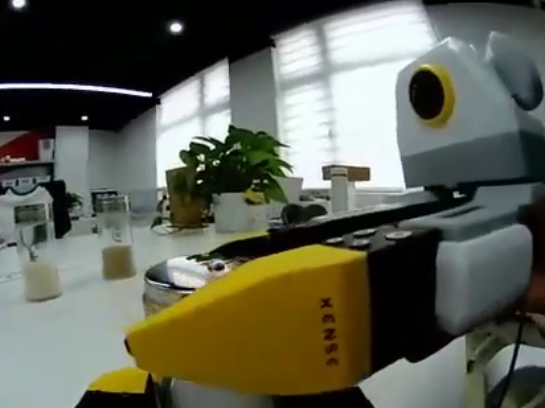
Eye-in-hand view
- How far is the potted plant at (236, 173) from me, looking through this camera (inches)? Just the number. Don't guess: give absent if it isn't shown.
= 36
